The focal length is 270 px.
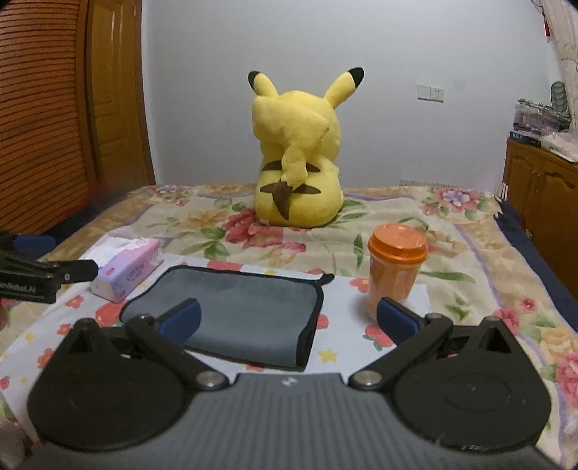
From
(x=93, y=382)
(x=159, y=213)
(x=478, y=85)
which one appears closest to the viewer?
(x=93, y=382)

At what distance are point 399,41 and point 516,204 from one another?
120.7 cm

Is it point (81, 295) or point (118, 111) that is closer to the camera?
point (81, 295)

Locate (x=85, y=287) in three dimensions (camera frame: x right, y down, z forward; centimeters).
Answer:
(-43.4, 10.6, 43.3)

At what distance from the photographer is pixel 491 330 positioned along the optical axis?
7.0 cm

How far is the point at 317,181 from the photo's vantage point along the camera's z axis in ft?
2.191

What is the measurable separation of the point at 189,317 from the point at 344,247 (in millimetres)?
519

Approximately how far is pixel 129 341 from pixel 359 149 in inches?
64.65

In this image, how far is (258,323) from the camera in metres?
0.358

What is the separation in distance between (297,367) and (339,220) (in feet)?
1.619

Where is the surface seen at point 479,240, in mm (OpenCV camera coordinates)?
(515, 7, 598)

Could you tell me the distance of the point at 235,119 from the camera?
1.594 metres

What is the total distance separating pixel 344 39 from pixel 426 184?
3.402ft

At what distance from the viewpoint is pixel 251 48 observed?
1.352 metres

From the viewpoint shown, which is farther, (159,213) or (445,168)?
(445,168)

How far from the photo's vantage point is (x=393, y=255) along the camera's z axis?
0.309 meters

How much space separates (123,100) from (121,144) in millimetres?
318

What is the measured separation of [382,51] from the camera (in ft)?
3.997

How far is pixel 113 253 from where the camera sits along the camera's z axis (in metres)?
0.435

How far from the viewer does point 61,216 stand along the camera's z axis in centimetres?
67.7

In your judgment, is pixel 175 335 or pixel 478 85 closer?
pixel 175 335

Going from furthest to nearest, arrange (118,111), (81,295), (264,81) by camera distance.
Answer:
(118,111) > (264,81) > (81,295)

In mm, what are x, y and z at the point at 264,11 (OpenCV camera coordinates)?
(-164, -1401, 1213)
